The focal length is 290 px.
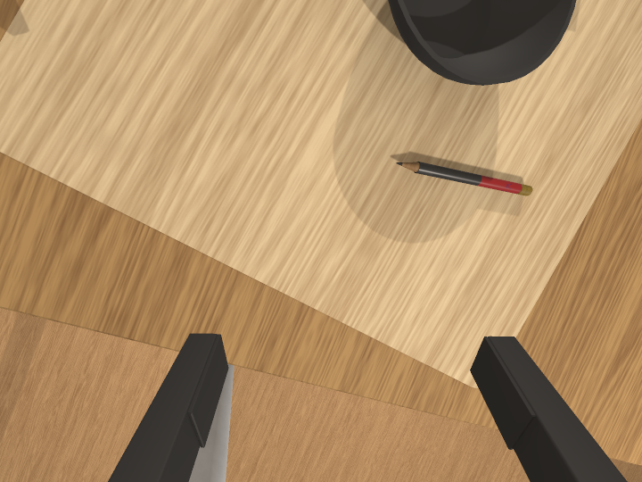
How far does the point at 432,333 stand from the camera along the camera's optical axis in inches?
9.16

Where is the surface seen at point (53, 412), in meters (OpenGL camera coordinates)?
(-0.786, -0.505, -0.866)

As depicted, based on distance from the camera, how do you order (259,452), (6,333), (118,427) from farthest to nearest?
(259,452)
(118,427)
(6,333)

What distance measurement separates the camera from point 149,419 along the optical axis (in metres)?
0.062

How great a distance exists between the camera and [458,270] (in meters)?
0.231

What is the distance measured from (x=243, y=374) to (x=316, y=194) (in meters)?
0.964

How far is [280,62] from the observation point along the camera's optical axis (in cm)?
17.9

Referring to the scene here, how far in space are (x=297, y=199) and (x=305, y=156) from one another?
28 millimetres

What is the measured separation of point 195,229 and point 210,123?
64mm

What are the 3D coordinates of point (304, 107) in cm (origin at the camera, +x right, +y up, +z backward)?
(-1.0, 8.4, -18.6)

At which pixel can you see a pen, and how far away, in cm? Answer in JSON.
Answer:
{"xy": [467, 178], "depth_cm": 21.2}

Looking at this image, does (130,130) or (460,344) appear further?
(460,344)

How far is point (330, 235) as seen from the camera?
201 mm

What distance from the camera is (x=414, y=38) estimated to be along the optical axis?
0.158 meters

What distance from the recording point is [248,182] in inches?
7.23

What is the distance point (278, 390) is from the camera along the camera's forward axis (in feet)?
3.379

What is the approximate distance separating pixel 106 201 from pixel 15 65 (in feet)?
0.249

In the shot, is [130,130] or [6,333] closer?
[130,130]
